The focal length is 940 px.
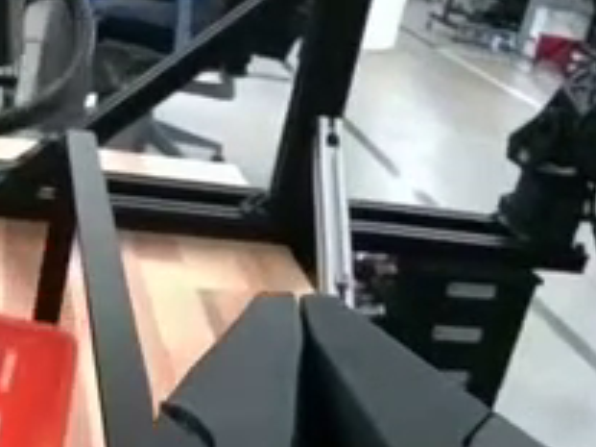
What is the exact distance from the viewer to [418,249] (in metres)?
0.809

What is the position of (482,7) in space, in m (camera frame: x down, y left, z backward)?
(-1.194, -1.006, -5.177)

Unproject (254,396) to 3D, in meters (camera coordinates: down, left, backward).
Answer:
(0.014, 0.004, -0.077)

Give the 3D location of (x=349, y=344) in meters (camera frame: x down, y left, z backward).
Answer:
(0.011, -0.005, -0.089)

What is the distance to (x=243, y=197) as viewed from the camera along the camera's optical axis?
0.796 m

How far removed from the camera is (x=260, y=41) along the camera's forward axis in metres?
0.716

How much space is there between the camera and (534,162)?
0.835 meters

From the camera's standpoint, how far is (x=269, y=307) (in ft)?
0.325

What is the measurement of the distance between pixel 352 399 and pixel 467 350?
78.8 centimetres

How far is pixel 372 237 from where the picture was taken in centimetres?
80.0

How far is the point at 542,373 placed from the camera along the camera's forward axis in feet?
8.688

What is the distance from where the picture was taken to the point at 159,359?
22.34 inches

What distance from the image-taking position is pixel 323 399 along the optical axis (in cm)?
8.5
